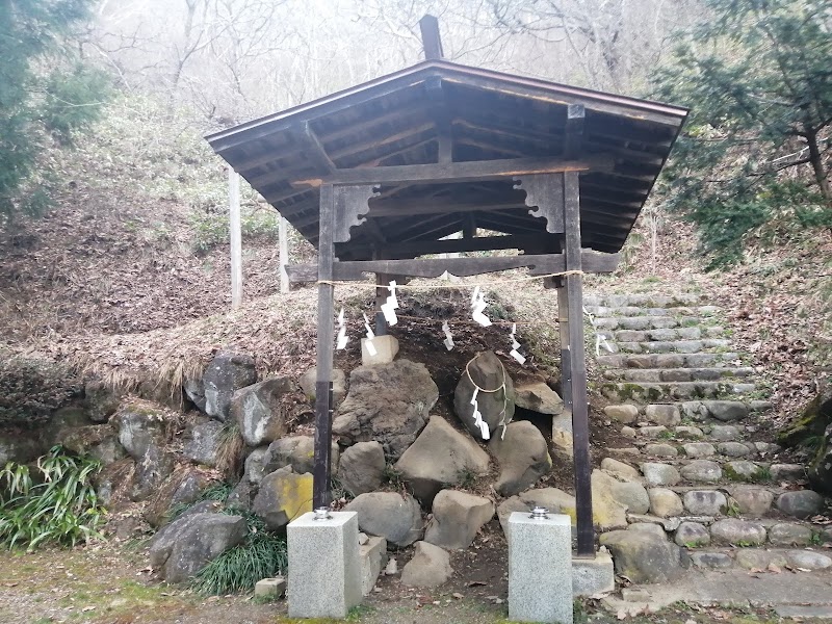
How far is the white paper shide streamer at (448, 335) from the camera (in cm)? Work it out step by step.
Edges: (444, 320), (450, 350)
Real span: about 38.4 cm
Apparent span = sqrt((450 - 444)^2 + (350 - 320)^2) = 31 px
Focal length: about 570 px
Distance from the camera = focal length * real span / apparent span = 570 * 38.4 / 31 = 706.1 cm
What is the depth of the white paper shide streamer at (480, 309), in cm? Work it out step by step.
Edges: (475, 286), (486, 327)
Real span: about 41.1 cm
Apparent span = sqrt((486 - 475)^2 + (327 - 286)^2) = 42 px
Distance from the camera = focal length * real span / apparent span = 570 * 41.1 / 42 = 557.8 cm
